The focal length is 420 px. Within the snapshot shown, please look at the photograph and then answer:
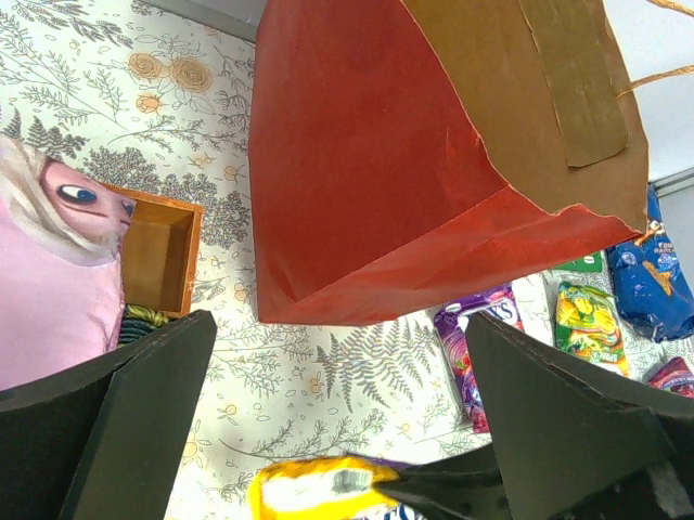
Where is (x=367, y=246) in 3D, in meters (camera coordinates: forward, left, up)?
(0.236, -0.010, 0.011)

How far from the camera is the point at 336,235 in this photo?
10.12 inches

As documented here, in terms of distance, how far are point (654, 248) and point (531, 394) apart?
2.546 ft

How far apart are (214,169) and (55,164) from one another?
148 mm

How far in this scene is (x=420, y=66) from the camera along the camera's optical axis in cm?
17.3

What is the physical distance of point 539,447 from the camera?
0.095m

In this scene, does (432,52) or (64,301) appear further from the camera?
(64,301)

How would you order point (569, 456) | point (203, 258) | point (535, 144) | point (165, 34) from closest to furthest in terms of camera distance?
1. point (569, 456)
2. point (535, 144)
3. point (203, 258)
4. point (165, 34)

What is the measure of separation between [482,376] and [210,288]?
11.04 inches

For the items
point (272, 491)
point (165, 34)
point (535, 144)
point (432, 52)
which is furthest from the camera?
point (165, 34)

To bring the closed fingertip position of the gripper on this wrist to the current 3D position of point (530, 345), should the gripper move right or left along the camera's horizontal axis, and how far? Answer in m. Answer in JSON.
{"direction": "right", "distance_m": 0.050}

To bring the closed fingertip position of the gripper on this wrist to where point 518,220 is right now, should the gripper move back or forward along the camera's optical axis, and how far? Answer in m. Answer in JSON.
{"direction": "forward", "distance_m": 0.039}

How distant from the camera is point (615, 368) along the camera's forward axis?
57.3 cm

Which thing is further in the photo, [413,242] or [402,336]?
[402,336]

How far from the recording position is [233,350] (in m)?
0.360

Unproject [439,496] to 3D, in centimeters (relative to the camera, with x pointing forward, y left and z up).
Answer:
(25.9, -5.6, -14.3)

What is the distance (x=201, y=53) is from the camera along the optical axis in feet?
1.369

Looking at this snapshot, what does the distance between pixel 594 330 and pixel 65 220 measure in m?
0.592

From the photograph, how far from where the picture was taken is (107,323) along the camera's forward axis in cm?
24.2

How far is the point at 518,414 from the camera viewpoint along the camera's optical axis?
107 mm

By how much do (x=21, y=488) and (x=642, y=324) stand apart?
76.7 cm

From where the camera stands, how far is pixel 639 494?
0.066m

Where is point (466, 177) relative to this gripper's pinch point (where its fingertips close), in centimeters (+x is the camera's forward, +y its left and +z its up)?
(2.5, -5.3, 5.6)

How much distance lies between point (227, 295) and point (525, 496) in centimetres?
30.7

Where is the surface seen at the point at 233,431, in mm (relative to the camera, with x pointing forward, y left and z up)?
(343, 95, -136)

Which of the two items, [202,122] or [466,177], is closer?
[466,177]

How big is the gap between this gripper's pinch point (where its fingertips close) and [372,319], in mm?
229
